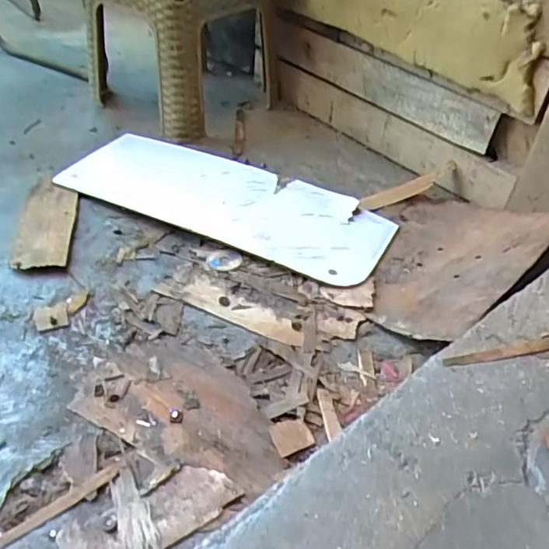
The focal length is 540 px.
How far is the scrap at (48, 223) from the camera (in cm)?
87.6
